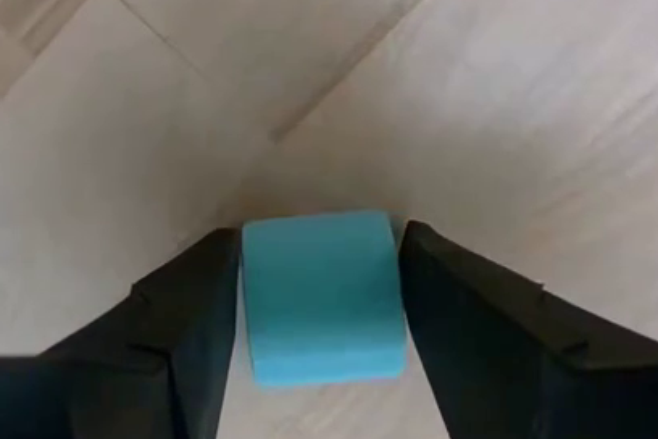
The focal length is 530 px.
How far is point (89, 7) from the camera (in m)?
0.104
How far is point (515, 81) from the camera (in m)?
0.105
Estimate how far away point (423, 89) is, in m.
0.106
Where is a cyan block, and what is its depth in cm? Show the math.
Position in the image: (326, 333)
Opposite edges: (314, 216), (331, 382)
Apparent size = √((331 - 314)² + (382 - 216)²) = 167 px
Real size ≈ 3.1 cm
Depth = focal length · real size / apparent size = 530 · 3.1 / 167 = 9.8 cm
